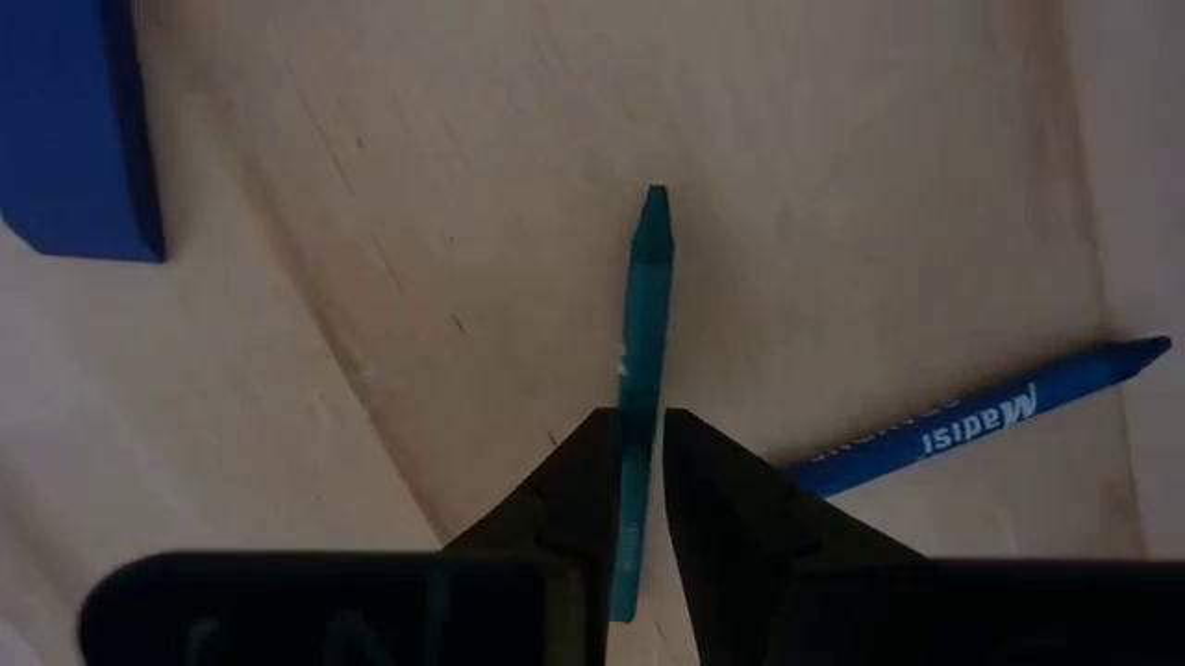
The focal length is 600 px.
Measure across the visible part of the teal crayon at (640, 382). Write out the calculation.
True size ≈ 8.7 cm
Opposite edges: (622, 620), (656, 185)
Size in the image = √((656 − 622)² + (620 − 185)²) = 436 px
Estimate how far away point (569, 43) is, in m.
0.099
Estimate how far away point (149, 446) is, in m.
0.116
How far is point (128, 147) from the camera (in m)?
0.096
